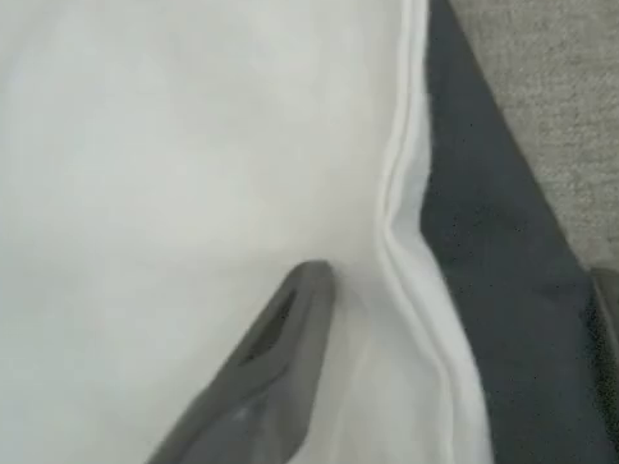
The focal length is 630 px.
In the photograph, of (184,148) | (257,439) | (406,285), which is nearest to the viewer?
(257,439)

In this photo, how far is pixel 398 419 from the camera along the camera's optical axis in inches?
3.84

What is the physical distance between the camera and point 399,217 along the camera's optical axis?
0.102 metres

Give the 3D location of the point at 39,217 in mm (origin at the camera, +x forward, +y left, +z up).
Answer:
(137, 52, 3)

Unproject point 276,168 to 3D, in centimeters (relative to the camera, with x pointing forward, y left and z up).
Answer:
(11.7, 0.5, 1.1)

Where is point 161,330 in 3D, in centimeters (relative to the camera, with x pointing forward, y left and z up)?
(12.4, 2.6, -1.8)

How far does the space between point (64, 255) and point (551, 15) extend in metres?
0.102

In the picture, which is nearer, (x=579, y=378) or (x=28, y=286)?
(x=579, y=378)

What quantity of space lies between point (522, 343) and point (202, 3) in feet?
0.291

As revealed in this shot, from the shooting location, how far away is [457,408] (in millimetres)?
91

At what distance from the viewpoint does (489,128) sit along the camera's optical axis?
10.1cm

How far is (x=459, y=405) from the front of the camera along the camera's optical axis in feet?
0.299

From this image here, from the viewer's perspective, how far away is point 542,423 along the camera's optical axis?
8.7 centimetres

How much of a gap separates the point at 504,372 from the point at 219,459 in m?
0.042

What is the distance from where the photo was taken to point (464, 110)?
103 mm

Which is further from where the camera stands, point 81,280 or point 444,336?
point 81,280

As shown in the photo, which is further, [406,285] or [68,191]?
[68,191]

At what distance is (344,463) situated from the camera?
4.02 inches

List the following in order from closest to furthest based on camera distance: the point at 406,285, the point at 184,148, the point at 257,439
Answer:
the point at 257,439 < the point at 406,285 < the point at 184,148

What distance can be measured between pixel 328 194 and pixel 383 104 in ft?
0.060

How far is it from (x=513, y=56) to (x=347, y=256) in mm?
44

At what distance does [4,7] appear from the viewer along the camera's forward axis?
0.151m
